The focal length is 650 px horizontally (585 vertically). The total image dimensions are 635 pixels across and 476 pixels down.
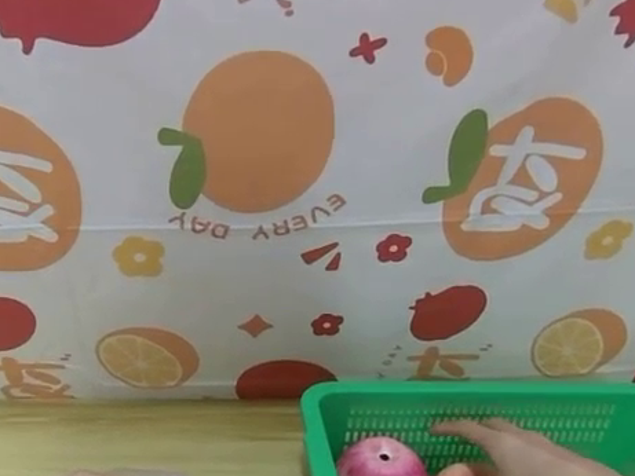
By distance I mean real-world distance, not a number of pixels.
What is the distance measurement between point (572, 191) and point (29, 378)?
52.5cm

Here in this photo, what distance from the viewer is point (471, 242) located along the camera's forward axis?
23.44 inches

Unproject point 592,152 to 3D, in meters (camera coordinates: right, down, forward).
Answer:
(0.213, -0.071, 0.575)

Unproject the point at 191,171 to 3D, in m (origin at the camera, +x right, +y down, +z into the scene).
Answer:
(-0.094, -0.054, 0.483)

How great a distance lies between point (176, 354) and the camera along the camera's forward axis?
601 millimetres

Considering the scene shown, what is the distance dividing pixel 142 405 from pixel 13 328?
174mm

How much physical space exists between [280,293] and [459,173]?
181mm

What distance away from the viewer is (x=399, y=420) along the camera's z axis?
58.3 centimetres

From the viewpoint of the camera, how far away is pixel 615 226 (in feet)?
2.073

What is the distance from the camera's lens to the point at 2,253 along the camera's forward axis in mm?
492

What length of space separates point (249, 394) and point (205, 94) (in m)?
0.360

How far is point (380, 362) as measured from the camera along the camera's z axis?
676 millimetres

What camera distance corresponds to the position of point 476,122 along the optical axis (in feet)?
1.699

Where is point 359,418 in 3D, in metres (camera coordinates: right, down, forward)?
(0.038, 0.182, 0.583)

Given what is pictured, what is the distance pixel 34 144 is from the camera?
17.70 inches

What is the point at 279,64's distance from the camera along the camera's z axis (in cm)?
45.1
